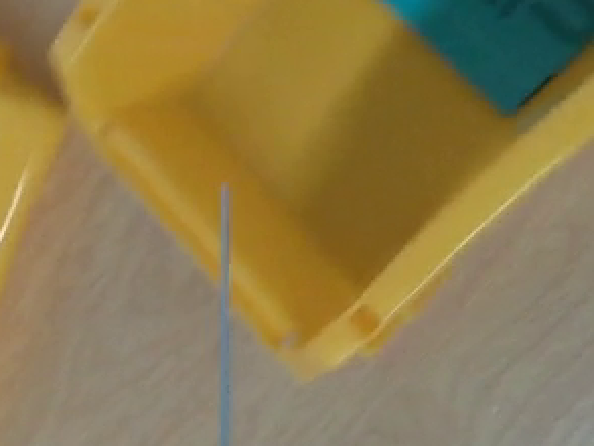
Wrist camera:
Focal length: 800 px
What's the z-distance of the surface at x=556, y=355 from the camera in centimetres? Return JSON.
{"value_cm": 26.3}
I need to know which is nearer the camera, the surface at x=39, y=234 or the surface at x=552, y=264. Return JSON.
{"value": "surface at x=552, y=264"}
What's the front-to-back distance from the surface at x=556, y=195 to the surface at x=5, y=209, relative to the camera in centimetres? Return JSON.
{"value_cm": 4.3}
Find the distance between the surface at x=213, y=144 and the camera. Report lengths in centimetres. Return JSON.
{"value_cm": 28.7}
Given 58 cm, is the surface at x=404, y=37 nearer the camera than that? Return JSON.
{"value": true}
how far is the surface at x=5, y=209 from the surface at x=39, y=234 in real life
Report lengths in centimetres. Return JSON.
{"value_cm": 4.2}
